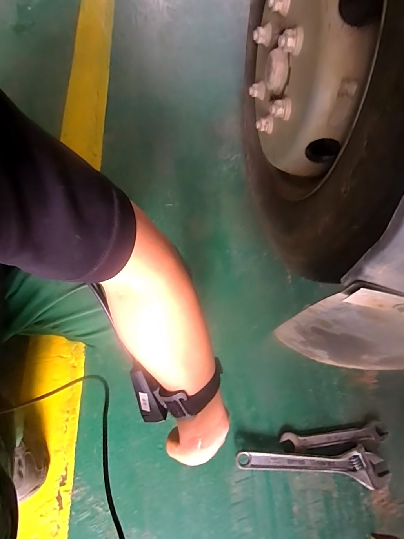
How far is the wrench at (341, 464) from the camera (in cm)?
55.1
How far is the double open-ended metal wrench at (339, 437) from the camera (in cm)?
57.0
